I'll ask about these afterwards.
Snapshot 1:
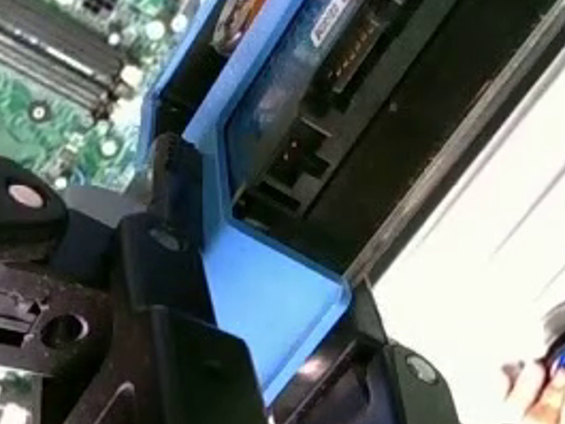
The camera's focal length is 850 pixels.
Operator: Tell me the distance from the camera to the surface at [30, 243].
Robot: Approximately 10.3 cm
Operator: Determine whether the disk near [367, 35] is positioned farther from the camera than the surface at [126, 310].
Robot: Yes
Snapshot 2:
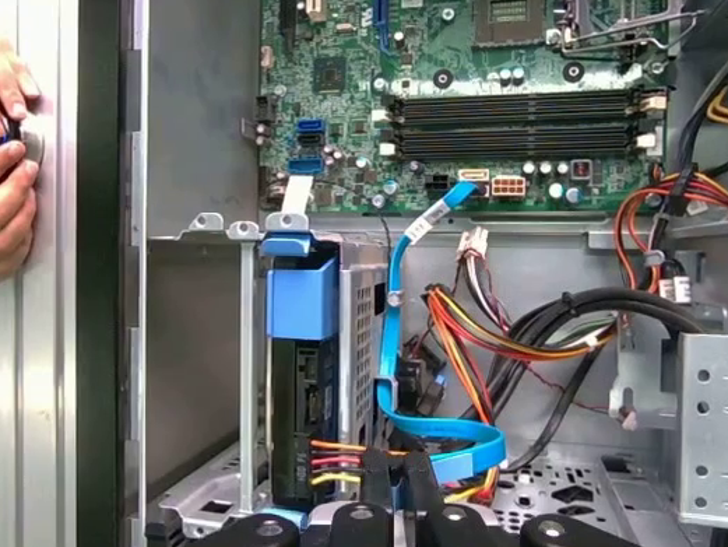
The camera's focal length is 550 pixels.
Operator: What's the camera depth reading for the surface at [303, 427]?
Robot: Approximately 21.6 cm
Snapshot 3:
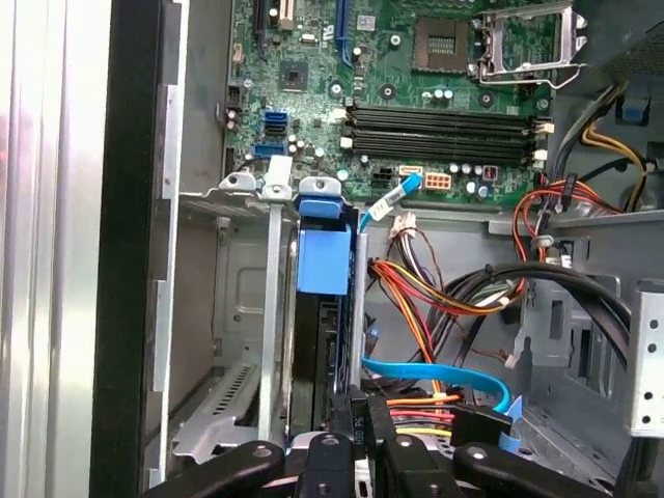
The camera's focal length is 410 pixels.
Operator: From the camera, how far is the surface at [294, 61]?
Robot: Approximately 30.9 cm
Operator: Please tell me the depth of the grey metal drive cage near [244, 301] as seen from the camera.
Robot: Approximately 32.8 cm
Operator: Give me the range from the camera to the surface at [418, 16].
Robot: Approximately 30.8 cm
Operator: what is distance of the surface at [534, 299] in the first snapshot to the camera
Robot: Approximately 50.8 cm
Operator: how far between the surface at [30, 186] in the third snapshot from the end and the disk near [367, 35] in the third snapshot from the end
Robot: Approximately 5.9 cm
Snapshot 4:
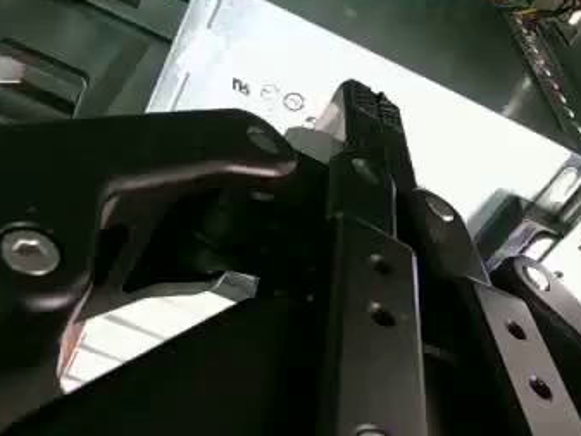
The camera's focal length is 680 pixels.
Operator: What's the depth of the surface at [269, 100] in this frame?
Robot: Approximately 21.3 cm
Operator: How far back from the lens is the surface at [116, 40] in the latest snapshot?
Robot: Approximately 34.0 cm
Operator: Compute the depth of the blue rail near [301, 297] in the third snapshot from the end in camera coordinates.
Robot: Approximately 21.1 cm
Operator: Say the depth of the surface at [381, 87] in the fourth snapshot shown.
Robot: Approximately 20.8 cm
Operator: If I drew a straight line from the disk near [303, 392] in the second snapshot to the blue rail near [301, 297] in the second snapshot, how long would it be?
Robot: Approximately 3.8 cm
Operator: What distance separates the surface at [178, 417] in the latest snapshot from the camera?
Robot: Approximately 7.0 cm
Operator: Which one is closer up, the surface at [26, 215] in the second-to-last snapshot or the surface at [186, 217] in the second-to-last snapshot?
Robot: The surface at [186, 217] in the second-to-last snapshot
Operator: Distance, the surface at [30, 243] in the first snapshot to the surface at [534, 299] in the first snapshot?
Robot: Approximately 44.4 cm
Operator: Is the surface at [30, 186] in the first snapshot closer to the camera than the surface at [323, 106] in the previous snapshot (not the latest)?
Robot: Yes
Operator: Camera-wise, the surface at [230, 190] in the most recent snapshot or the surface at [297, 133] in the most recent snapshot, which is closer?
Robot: The surface at [230, 190] in the most recent snapshot
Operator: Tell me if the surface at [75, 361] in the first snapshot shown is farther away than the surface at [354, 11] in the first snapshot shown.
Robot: No
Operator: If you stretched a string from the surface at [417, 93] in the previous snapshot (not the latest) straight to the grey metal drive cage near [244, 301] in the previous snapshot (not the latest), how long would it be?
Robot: Approximately 21.0 cm
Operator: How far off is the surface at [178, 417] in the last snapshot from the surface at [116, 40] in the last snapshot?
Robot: Approximately 30.1 cm
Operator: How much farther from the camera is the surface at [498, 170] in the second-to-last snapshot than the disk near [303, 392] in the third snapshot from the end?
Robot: 9.7 cm
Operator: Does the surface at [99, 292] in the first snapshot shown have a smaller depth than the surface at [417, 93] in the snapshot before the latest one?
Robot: Yes
